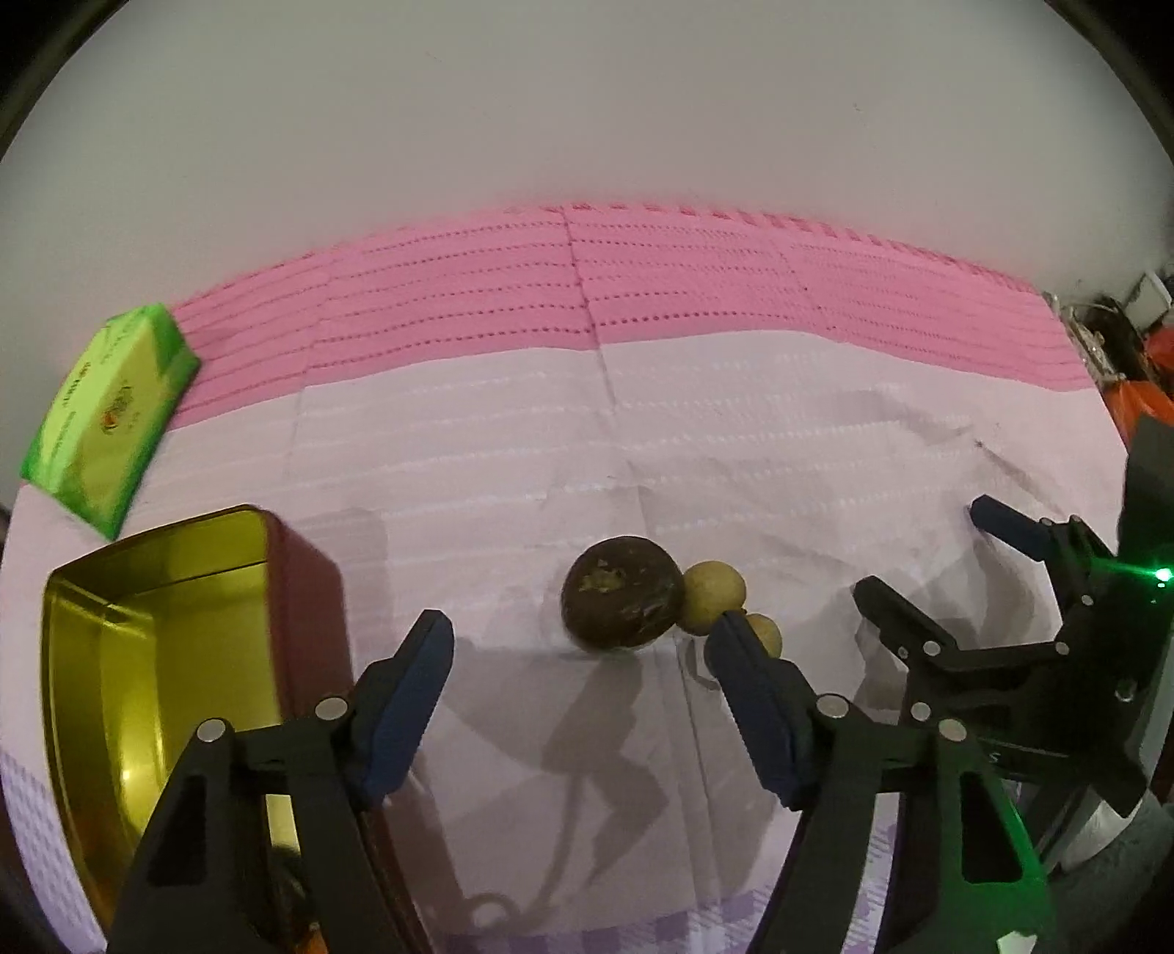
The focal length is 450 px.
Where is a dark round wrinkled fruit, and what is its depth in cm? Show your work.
Position in the image: (625, 588)
Edge pixels: (561, 592), (683, 592)
Size in pixels = 683 - 561 = 122 px
Actual size ≈ 4.0 cm
Distance from the camera = focal length × actual size / size in pixels = 450 × 4.0 / 122 = 14.8 cm
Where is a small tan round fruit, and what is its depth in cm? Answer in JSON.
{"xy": [715, 588], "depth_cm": 14.4}
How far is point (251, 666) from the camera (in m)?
0.137
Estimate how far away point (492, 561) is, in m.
0.166
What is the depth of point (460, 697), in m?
0.144
